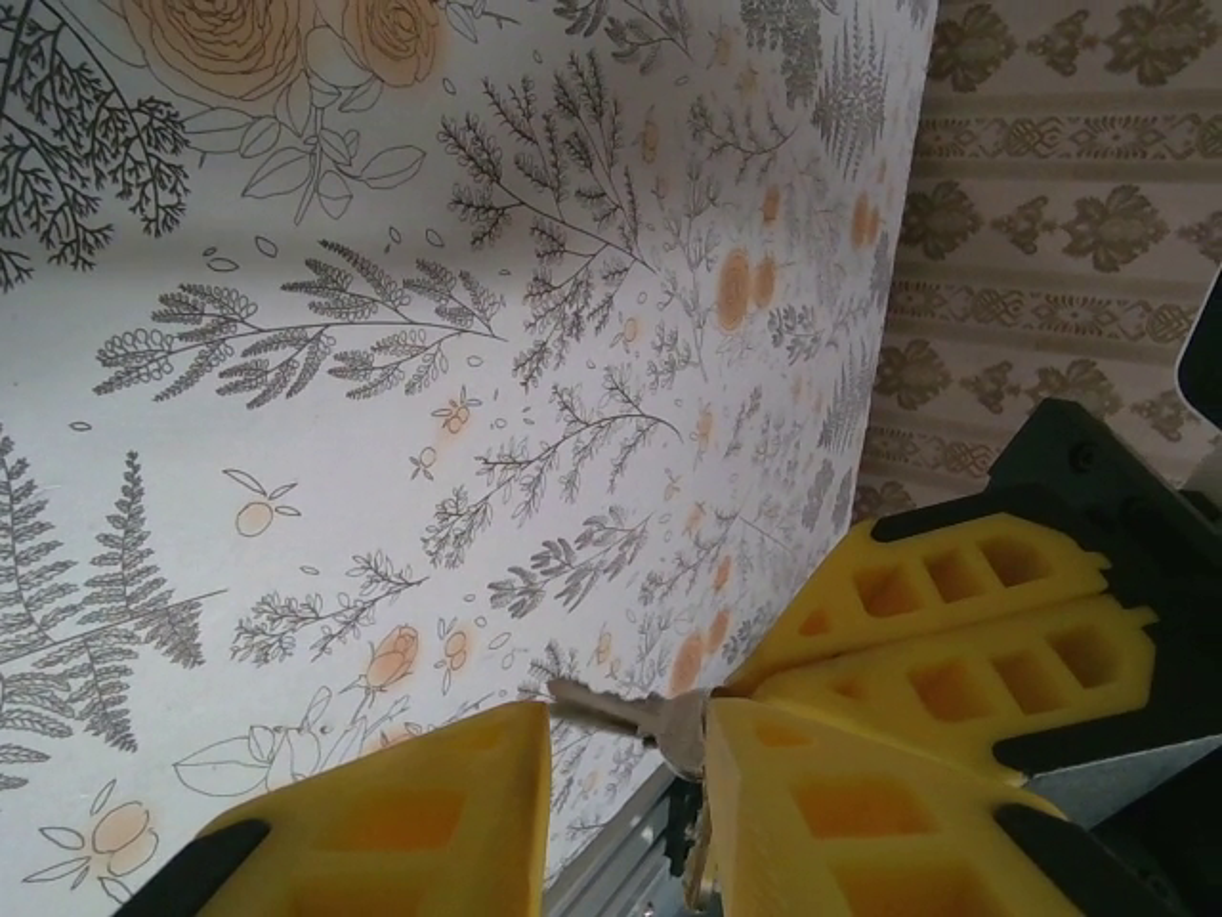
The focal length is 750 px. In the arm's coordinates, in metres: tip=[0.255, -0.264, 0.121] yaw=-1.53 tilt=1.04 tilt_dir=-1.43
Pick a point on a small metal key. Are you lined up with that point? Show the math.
Small metal key: at (669, 725)
Where the gripper would land, going straight down: (159, 542)
Gap right in the image ≈ 0.030 m
Gap up in the image ≈ -0.025 m
Image right, in the arm's axes = (cos(yaw), sin(yaw)) = (cos(-1.53), sin(-1.53)) = (0.041, -0.999)
Image up, in the arm's axes = (-sin(yaw), cos(yaw)) = (0.999, 0.041)
Move = gap right · image right + gap up · image up = 0.030 · (0.041, -0.999) + (-0.025) · (0.999, 0.041) = (-0.024, -0.031) m
Target = tip + move = (0.255, -0.264) + (-0.024, -0.031) = (0.231, -0.295) m
Length of the move = √((-0.024)² + (-0.031)²) = 0.039 m
Lined up (within 0.02 m)? 0.039 ≥ 0.02, so no
